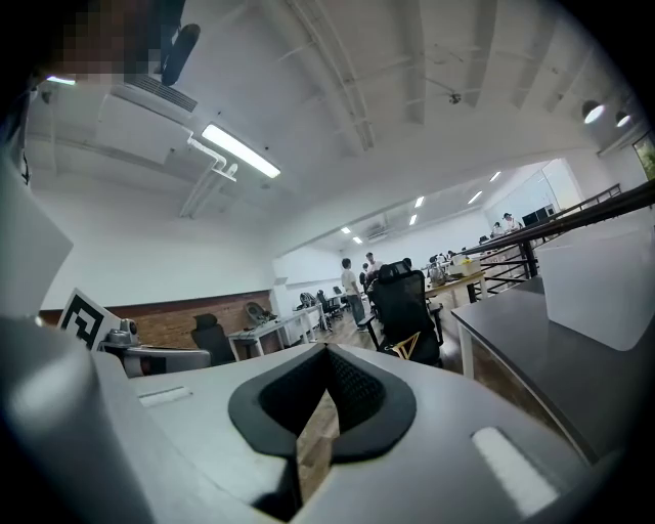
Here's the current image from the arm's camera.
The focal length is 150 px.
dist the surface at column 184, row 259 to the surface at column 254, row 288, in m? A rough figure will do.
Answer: The distance is about 1.4 m.
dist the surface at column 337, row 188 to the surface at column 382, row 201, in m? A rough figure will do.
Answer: The distance is about 0.9 m.
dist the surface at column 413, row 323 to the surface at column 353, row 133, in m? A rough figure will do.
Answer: The distance is about 3.0 m.
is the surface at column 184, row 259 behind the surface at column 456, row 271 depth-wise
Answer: Yes.
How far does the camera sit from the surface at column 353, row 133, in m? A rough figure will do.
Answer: Approximately 2.2 m.
